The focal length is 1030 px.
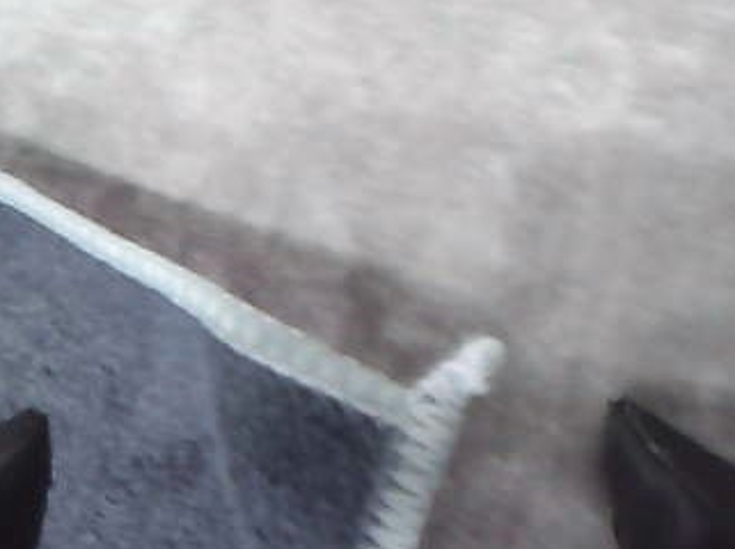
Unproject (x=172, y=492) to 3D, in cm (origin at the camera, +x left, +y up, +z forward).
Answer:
(3.0, -3.4, 16.4)

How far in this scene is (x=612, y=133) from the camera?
0.445 ft

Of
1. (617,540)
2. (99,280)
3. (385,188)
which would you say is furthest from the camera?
(99,280)

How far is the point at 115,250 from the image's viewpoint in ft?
0.53

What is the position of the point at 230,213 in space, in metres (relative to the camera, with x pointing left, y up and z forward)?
(0.022, 0.010, 0.167)

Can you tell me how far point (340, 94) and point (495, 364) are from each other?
1.94 inches

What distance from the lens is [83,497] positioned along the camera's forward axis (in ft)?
0.57

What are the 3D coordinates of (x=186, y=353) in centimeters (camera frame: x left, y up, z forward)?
(2.9, -1.3, 16.7)

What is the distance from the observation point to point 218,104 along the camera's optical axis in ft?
0.56

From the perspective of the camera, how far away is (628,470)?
4.72 inches

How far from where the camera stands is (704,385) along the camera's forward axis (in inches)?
4.95

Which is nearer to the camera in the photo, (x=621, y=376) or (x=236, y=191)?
(x=621, y=376)

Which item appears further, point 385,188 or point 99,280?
point 99,280

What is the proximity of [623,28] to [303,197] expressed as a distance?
0.05 meters

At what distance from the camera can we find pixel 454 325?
143 mm

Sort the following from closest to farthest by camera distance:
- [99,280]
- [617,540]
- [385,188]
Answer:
1. [617,540]
2. [385,188]
3. [99,280]

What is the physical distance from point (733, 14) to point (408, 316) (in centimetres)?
5.8

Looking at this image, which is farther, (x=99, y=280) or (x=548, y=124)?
(x=99, y=280)

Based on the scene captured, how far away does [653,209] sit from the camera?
13.1 centimetres

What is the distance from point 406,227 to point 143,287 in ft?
0.17

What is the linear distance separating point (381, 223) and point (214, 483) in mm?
47

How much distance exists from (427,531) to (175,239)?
0.06m

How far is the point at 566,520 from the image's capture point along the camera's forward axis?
13.2cm
